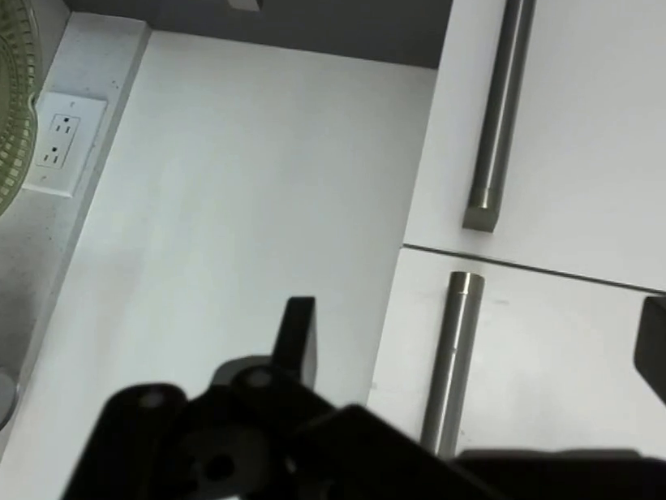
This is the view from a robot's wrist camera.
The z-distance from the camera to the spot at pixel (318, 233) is 26.0 inches.
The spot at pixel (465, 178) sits 12.2 inches from the camera.
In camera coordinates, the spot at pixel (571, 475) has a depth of 3.6 inches.
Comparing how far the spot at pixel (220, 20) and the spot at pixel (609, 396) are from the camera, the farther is the spot at pixel (220, 20).
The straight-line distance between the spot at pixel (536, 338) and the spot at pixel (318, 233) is 15.6 inches.
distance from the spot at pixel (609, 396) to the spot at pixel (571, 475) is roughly 8.2 inches
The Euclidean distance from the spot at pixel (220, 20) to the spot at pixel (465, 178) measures 19.4 inches.
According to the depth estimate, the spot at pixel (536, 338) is 11.3 inches from the camera.
